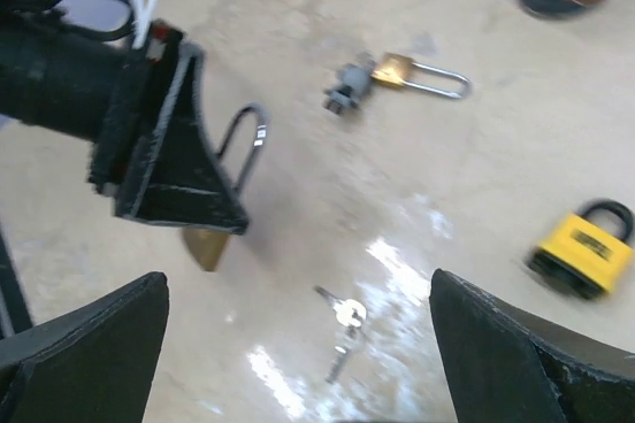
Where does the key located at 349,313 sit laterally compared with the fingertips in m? 0.037 metres right
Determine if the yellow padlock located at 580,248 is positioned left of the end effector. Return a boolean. False
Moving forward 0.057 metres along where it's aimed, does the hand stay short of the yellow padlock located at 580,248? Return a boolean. True
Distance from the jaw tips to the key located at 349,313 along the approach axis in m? Roughly 0.086 metres
